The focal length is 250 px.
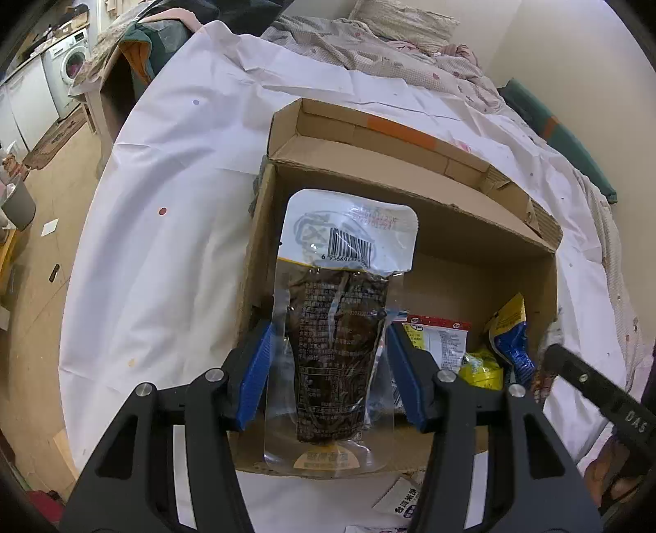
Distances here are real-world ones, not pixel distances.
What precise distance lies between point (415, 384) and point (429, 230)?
151 millimetres

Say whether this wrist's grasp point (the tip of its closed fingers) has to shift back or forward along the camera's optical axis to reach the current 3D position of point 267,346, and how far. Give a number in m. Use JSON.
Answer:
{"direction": "back", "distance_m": 0.029}

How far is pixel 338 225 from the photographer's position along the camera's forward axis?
0.124 metres

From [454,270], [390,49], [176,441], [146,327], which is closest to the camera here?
[176,441]

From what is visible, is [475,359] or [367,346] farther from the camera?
[475,359]

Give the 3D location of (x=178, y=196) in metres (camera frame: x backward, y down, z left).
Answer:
(-0.258, -0.080, 0.182)

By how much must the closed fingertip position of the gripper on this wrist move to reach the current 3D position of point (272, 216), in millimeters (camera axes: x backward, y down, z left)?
(-34, -66, 38)

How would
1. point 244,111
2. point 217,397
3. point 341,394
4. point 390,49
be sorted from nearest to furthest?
point 217,397
point 341,394
point 244,111
point 390,49

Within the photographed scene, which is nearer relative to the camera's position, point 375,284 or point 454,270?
point 375,284

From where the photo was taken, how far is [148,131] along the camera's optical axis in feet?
0.749

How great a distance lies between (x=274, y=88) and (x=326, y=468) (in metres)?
0.515

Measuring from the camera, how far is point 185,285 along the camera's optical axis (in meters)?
0.223

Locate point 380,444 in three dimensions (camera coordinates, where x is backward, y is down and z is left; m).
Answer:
(-0.108, 0.098, -0.027)

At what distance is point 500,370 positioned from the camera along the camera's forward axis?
7.40 inches

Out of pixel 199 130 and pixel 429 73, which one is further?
pixel 429 73

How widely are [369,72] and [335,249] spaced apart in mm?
739

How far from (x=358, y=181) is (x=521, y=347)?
21.7cm

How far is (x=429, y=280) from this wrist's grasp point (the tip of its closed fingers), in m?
0.164

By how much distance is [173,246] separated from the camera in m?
0.234

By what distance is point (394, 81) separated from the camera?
0.592 metres

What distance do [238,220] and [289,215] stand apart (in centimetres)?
16.8

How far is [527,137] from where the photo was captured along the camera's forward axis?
0.619 metres

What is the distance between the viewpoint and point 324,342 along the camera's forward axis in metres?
0.104

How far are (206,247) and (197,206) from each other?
0.058 meters

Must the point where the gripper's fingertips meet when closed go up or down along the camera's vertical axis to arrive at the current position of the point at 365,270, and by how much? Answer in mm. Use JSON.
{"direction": "up", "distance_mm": 31}

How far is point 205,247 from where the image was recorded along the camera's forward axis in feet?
0.806

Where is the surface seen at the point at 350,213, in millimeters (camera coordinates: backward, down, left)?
(-128, -25, -11)
